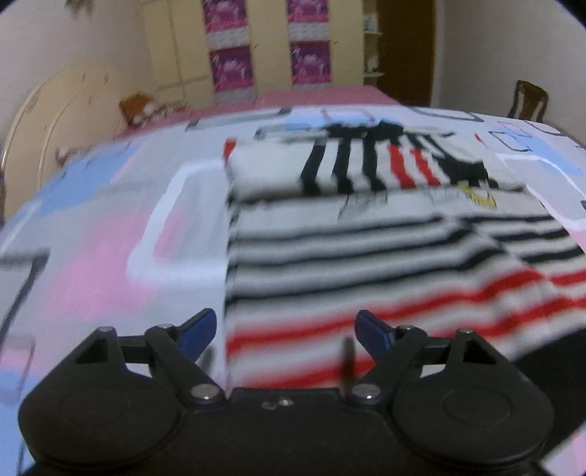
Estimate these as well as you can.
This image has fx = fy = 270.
| camera proximity the spot at pixel (159, 204) vs the spot at pixel (518, 304) | the spot at pixel (518, 304) |
| Euclidean the spot at pixel (307, 59)–the spot at pixel (310, 374) | 281.1 cm |
| nearer the camera, the spot at pixel (271, 237) or the spot at pixel (310, 374) | the spot at pixel (310, 374) |
| depth excess of the spot at pixel (307, 59) over the spot at pixel (436, 361) | 211.7 cm |
